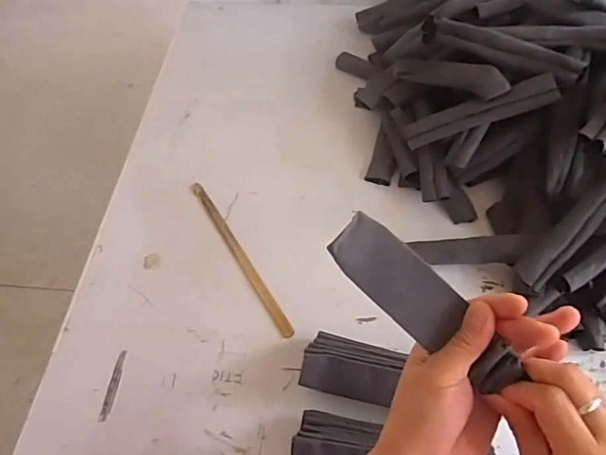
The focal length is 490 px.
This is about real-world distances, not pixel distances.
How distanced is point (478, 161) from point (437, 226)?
0.10 metres

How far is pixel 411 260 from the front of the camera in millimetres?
348

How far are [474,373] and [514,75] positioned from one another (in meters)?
0.41

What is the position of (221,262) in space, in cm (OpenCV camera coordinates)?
(-10.9, 4.7, 66.0)

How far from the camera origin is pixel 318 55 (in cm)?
86.4

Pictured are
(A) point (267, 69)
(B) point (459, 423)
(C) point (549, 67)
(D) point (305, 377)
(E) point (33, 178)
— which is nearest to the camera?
(B) point (459, 423)

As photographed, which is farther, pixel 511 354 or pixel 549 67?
pixel 549 67

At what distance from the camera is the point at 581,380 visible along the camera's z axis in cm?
29.5

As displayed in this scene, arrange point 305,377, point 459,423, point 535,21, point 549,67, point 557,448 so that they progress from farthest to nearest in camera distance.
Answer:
point 535,21, point 549,67, point 305,377, point 459,423, point 557,448

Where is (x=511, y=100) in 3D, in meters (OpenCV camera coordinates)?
(0.253, -0.153, 0.597)

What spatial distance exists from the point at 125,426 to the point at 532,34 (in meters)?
0.67

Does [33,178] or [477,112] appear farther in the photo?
[33,178]

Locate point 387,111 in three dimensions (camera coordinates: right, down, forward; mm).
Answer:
(123, -170, 721)

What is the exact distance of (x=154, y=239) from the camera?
686 millimetres

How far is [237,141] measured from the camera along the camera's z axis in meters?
0.78

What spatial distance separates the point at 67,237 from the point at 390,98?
133.6cm

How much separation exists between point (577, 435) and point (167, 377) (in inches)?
17.37

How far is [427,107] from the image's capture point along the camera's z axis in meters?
0.70

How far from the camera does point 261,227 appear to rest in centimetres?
68.9

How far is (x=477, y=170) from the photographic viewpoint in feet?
2.17

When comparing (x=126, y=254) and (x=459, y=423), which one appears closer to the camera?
(x=459, y=423)

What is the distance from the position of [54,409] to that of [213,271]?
242 millimetres

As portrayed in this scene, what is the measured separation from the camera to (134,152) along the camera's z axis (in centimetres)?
76.9
